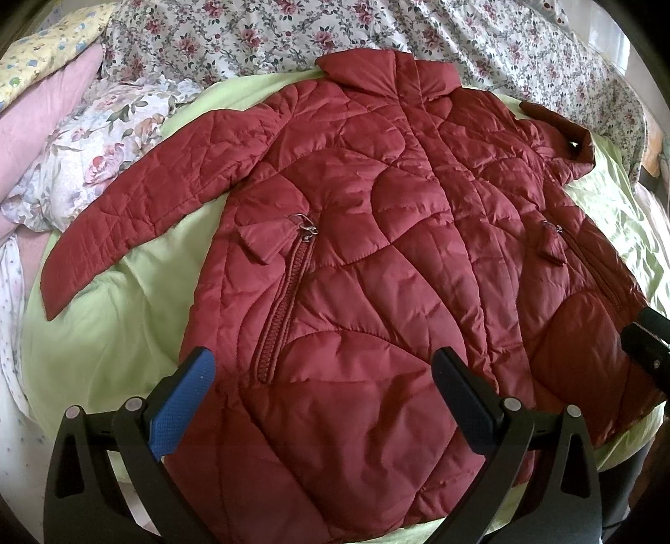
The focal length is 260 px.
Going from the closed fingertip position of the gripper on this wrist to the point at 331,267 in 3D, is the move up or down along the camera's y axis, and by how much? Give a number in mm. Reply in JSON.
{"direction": "up", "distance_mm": 40}

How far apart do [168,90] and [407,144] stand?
519 mm

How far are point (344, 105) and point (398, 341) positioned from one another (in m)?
0.329

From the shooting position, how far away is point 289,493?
102 mm

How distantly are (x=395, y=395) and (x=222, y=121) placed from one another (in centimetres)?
37.4

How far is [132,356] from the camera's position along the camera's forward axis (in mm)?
198

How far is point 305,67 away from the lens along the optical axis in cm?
40.6

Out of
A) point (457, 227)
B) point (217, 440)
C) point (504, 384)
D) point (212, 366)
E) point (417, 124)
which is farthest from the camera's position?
point (417, 124)

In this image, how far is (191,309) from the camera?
0.173m

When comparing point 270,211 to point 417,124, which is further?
point 417,124

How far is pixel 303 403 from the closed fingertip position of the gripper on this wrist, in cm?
4.7

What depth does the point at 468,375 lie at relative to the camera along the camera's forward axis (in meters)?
0.078

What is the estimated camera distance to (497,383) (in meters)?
0.156

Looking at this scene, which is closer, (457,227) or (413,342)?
(413,342)

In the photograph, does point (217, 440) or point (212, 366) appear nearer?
point (212, 366)

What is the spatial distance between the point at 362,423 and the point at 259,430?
6.2cm

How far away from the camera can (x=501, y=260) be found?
0.203 meters

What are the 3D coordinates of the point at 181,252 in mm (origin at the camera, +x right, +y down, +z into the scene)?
(-154, -24, 252)

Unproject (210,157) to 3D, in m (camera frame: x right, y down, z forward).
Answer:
(-0.139, -0.143, 0.275)

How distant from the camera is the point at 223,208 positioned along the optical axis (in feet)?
0.922

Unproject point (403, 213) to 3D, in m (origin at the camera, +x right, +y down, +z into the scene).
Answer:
(0.074, -0.057, 0.228)

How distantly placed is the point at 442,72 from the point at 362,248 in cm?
39.5

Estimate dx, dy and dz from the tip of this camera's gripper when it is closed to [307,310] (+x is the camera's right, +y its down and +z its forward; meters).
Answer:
(-0.011, -0.008, 0.059)

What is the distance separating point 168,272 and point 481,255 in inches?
12.35

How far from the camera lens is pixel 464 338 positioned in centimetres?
17.6

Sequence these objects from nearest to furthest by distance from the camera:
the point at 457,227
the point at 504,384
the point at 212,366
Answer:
the point at 212,366, the point at 504,384, the point at 457,227

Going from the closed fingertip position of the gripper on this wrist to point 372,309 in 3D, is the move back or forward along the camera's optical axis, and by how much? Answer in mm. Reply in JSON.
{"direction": "forward", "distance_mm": 57}
